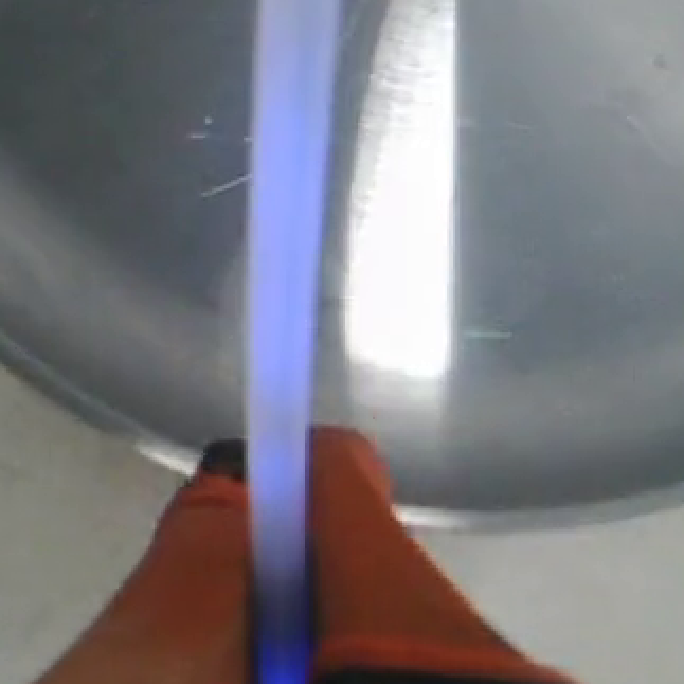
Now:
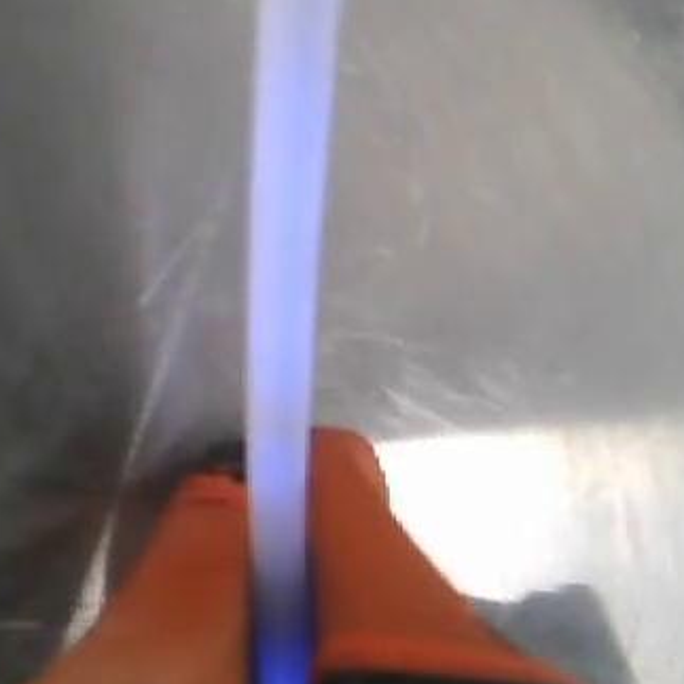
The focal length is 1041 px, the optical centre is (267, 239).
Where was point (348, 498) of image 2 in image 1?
on the gripper
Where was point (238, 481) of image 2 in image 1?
on the gripper
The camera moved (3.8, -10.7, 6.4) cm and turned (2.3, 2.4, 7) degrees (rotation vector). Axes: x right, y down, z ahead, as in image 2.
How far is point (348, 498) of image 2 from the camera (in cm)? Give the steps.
Same point in image 1: it moves with the camera, so can't triangulate
Estimated depth ~ 10.1 cm
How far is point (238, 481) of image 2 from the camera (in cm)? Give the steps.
Same point in image 1: it moves with the camera, so can't triangulate
Estimated depth ~ 10.4 cm
